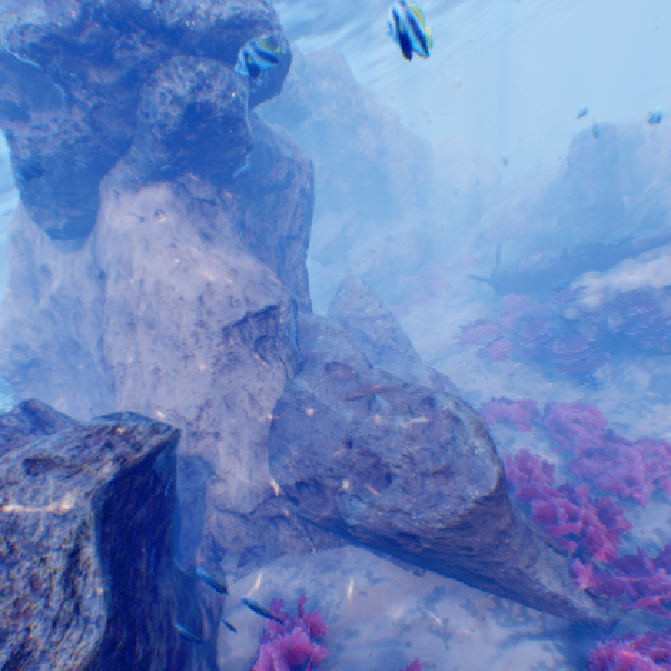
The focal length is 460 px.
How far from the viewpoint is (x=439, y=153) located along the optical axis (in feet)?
117

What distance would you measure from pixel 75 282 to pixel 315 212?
56.6ft

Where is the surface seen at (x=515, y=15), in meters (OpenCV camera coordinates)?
(14.96, -26.78, 40.45)

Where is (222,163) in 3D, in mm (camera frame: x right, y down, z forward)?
(-2537, -3792, 10190)

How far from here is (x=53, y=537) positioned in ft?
12.5

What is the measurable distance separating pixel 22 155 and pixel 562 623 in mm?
12964

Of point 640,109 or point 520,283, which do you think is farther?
point 640,109

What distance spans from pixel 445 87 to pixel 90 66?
5825cm

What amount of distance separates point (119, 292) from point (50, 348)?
527 centimetres

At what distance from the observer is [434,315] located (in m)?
21.8

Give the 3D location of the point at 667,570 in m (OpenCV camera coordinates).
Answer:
(4.56, 3.25, 6.47)

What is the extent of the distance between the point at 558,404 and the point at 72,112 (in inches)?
511

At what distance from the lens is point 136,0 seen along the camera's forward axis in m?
7.86

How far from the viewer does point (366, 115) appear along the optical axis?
78.1ft

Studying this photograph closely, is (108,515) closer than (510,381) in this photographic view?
Yes

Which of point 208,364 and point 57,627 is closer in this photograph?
point 57,627

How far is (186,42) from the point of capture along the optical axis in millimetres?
8463

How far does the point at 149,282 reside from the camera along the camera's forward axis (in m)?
8.96

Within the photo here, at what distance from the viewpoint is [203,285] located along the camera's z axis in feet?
29.4

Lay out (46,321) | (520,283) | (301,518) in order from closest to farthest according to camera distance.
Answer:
(301,518) → (46,321) → (520,283)

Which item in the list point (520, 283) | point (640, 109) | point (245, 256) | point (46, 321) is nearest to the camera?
point (245, 256)

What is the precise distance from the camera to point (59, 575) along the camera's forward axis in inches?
143

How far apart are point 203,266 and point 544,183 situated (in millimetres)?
23092
